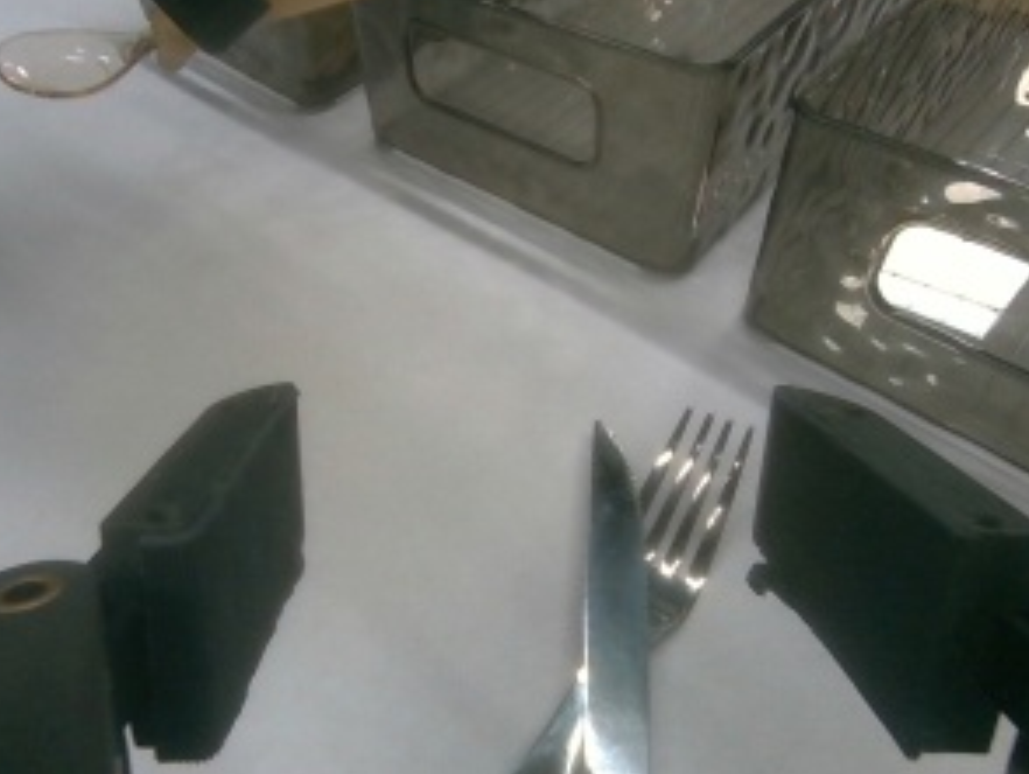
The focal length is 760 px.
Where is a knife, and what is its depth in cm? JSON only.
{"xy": [614, 670], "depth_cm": 17.0}
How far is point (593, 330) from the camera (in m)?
0.246
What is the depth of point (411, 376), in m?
0.239
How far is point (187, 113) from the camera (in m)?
0.349
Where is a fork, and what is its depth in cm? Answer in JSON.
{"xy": [677, 551], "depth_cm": 19.2}
